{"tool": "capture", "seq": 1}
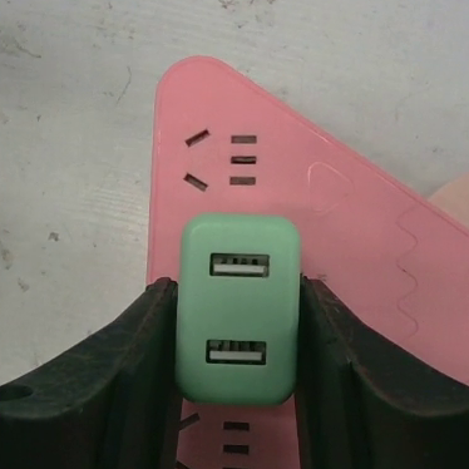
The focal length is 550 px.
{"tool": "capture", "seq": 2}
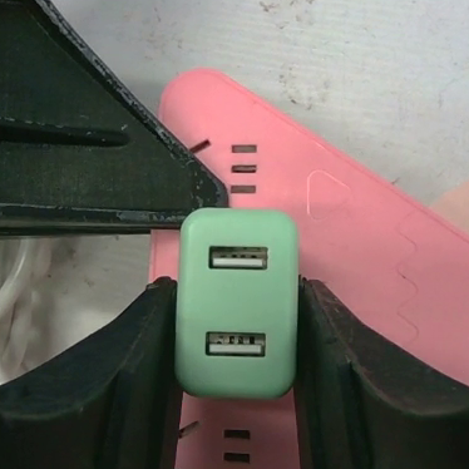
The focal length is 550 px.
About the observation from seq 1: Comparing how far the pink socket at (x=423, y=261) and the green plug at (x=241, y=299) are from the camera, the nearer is the green plug.
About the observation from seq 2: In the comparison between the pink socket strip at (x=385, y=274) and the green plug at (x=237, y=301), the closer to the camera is the green plug.
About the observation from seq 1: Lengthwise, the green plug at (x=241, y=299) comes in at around 4 cm.
